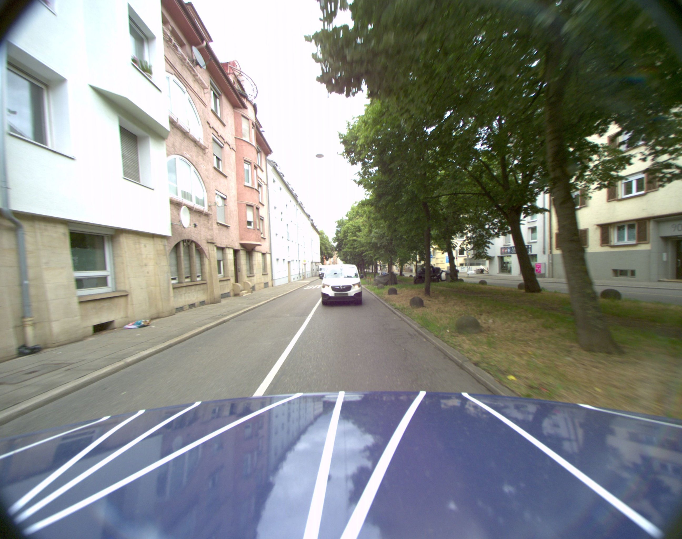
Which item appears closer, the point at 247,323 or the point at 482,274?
the point at 247,323

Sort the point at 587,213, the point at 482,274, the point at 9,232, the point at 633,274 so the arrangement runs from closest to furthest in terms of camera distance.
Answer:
1. the point at 9,232
2. the point at 633,274
3. the point at 587,213
4. the point at 482,274

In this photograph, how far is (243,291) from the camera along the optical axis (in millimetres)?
17270

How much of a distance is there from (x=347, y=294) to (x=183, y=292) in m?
6.92

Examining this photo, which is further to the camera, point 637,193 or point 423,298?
point 637,193

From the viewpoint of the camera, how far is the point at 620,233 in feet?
52.4

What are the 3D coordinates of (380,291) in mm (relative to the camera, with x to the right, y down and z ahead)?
(2418, 1230, 15118)

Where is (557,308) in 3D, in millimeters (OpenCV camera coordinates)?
(6557, 1110, 7289)

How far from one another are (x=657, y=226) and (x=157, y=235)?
25.5 metres

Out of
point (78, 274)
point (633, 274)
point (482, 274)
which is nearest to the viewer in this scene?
point (78, 274)

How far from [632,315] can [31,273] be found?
13645 millimetres

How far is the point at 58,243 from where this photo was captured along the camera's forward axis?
18.2 ft

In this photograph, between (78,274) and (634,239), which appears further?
(634,239)

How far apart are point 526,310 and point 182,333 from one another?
33.5 ft

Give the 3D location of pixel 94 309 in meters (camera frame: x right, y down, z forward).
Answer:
(-6.57, 0.98, 6.33)

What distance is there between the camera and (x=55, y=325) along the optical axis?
17.6 ft

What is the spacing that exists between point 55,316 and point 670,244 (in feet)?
87.7

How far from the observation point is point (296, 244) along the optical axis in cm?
3643

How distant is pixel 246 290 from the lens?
17343 mm

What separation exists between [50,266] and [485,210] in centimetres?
1631

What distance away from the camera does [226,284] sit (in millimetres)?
14867

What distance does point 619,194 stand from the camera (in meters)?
15.8

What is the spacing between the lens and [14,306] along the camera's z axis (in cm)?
482
